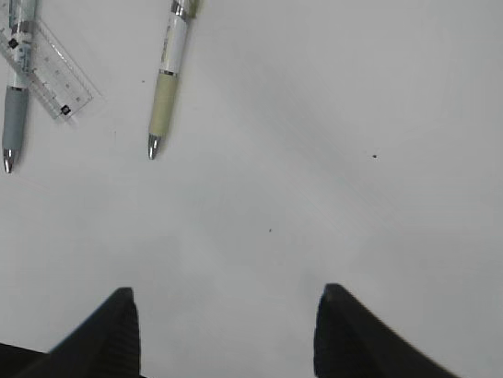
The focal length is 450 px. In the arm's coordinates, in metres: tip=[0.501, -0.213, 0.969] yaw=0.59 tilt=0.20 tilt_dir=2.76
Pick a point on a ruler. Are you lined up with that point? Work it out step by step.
Ruler: at (55, 78)
Spot straight below the gripper: (249, 172)
Offset right in the picture ≈ -0.125 m
Offset up in the picture ≈ 0.057 m
Picture right, in the arm's axes = (cos(yaw), sin(yaw)) = (cos(0.59), sin(0.59)) = (0.831, 0.556)
Picture up, in the arm's axes = (-sin(yaw), cos(yaw)) = (-0.556, 0.831)
Move = offset right × picture right + offset up × picture up = -0.125 × (0.831, 0.556) + 0.057 × (-0.556, 0.831) = (-0.136, -0.022) m
Target = tip + move = (0.501, -0.213) + (-0.136, -0.022) = (0.365, -0.235) m
Distance to move = √((-0.136)² + (-0.022)²) = 0.138 m
Lined up (within 0.02 m)? 0.138 ≥ 0.02, so no
